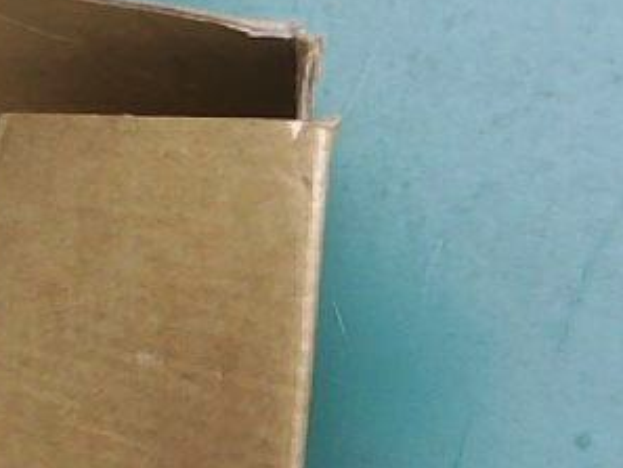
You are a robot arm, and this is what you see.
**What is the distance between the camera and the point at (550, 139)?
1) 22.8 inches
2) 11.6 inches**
2

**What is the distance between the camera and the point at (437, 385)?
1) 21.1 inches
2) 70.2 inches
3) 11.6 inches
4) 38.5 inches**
3

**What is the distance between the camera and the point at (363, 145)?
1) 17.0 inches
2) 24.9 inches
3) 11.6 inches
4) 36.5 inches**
3

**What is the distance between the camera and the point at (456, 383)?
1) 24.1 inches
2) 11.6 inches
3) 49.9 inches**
2

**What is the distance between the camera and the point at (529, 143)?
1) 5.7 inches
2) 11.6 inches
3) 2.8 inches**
2

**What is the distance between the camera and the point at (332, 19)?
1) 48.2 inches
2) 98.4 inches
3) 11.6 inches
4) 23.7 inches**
3

